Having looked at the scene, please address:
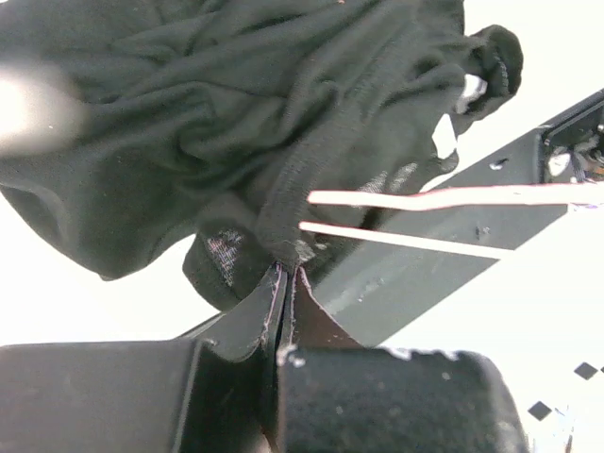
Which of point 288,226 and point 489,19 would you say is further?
point 489,19

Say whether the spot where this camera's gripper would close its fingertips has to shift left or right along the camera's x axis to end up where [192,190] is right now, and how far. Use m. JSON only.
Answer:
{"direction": "left", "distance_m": 0.049}

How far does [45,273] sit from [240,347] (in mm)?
193

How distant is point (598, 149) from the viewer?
1.262 ft

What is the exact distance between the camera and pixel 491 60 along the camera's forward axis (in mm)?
263

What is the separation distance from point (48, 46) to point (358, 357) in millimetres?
190

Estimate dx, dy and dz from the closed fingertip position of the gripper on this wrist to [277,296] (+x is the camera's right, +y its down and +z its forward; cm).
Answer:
(-0.1, 0.1, -4.5)

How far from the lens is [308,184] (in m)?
0.141

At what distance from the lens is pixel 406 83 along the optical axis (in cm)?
16.5

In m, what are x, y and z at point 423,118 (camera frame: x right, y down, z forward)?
(0.057, -0.052, 0.172)

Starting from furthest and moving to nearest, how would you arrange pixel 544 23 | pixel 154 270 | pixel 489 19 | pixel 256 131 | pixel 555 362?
pixel 555 362, pixel 544 23, pixel 489 19, pixel 154 270, pixel 256 131

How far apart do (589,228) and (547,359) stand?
0.755 feet

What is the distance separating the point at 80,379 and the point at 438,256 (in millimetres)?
361

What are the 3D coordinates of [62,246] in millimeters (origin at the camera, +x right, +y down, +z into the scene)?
(-112, 8, 174)

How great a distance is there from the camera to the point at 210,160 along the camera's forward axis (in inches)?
6.92

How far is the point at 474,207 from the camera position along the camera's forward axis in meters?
0.356

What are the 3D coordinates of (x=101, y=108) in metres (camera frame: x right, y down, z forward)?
(-0.081, -0.050, 0.150)

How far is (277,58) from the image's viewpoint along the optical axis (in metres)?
0.155

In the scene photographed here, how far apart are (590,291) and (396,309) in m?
0.391

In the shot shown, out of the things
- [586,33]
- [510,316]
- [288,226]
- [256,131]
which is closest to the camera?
[288,226]

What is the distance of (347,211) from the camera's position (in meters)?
0.168

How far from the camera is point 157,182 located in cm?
17.6

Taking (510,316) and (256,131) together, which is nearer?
(256,131)

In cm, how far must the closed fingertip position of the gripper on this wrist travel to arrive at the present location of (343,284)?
17.5

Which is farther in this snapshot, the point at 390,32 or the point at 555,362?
the point at 555,362

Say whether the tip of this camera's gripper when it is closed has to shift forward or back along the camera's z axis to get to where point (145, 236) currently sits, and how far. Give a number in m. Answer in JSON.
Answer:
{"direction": "forward", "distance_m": 0.045}

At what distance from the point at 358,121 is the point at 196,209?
0.096 metres
